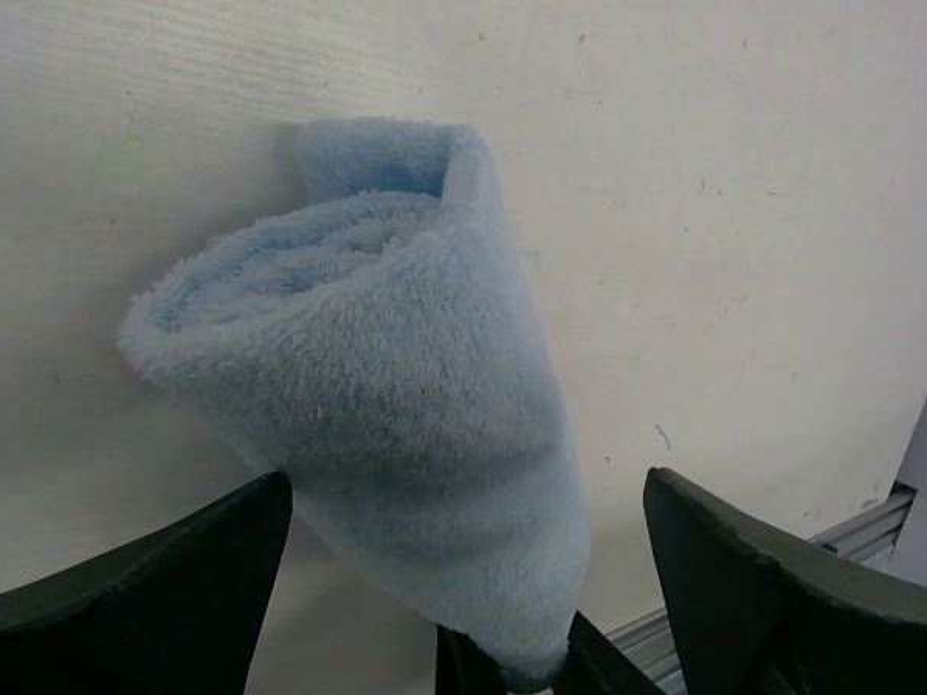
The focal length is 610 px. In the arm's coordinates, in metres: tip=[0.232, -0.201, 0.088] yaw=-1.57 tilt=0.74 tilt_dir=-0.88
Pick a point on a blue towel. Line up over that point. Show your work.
Blue towel: at (355, 340)
Going straight down, the gripper lands at: (468, 477)
Gap right in the picture ≈ -0.028 m
Gap up in the picture ≈ 0.042 m
Picture right, in the arm's axes = (cos(yaw), sin(yaw)) = (cos(-1.57), sin(-1.57)) = (0.001, -1.000)
Picture up, in the arm's axes = (-sin(yaw), cos(yaw)) = (1.000, 0.001)
Move = gap right * picture right + gap up * picture up = -0.028 * (0.001, -1.000) + 0.042 * (1.000, 0.001) = (0.042, 0.028) m
New position = tip + move = (0.232, -0.201) + (0.042, 0.028) = (0.274, -0.173) m
Distance to move = sqrt(0.042^2 + 0.028^2) = 0.050 m
Already lined up (within 0.02 m)? 0.050 >= 0.02, so no
